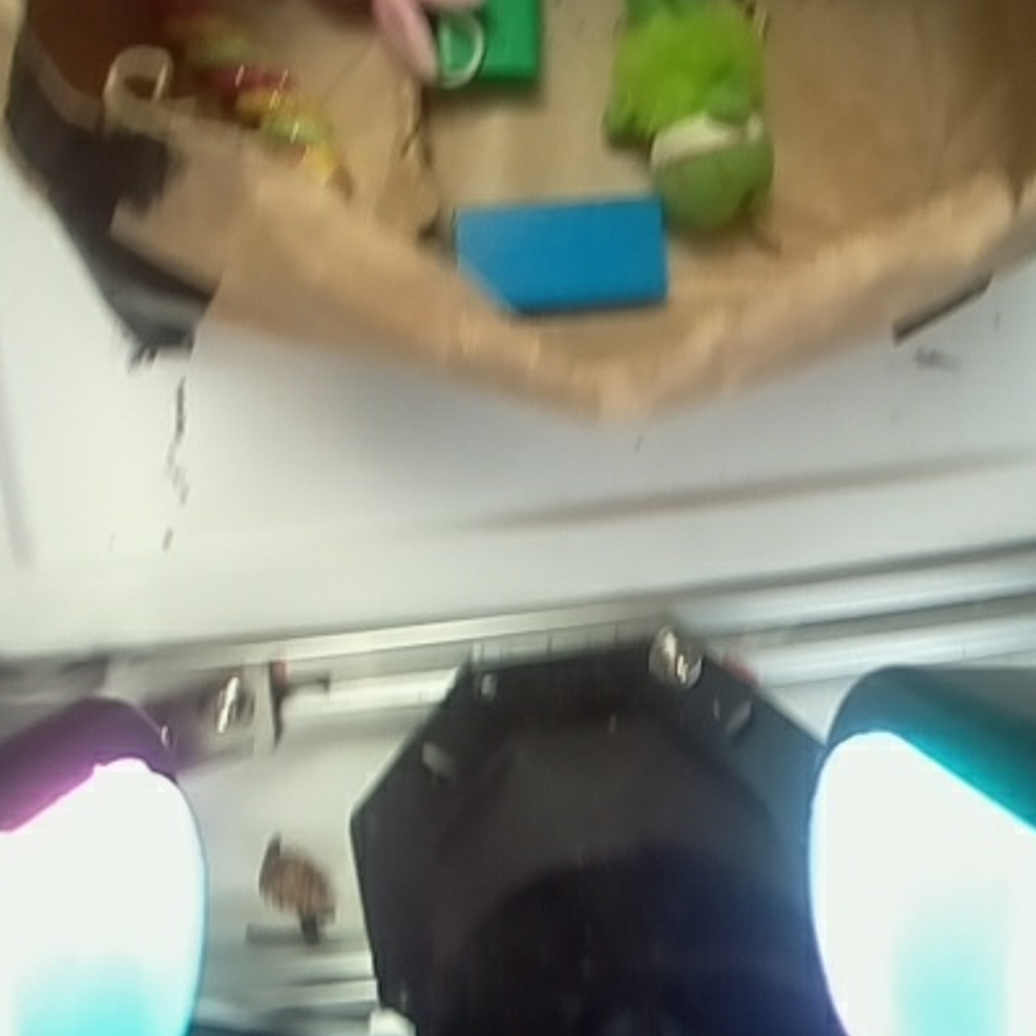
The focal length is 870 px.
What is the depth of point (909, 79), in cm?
26.8
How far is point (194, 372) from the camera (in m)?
0.268
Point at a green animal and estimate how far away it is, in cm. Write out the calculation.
Position in the image: (689, 51)
Edge pixels: (610, 99), (761, 83)
Apparent span = sqrt((761 - 610)^2 + (99 - 83)^2) = 152 px
Real span: about 4.5 cm
Depth = focal length * real span / apparent span = 870 * 4.5 / 152 = 25.8 cm
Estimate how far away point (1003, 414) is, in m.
0.274
